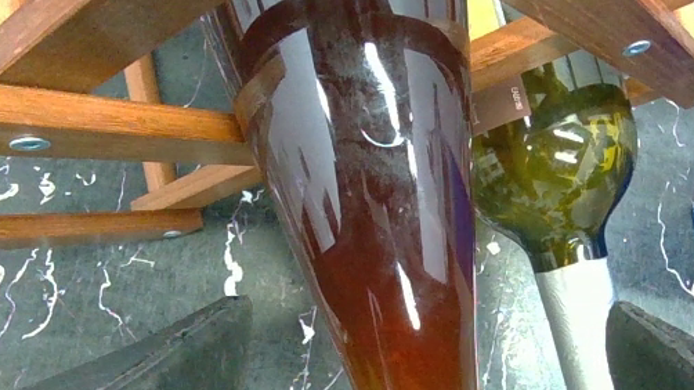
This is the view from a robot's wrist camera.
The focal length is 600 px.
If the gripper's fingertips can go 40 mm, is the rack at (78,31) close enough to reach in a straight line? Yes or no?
No.
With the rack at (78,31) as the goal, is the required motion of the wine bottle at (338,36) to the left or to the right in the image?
Left.
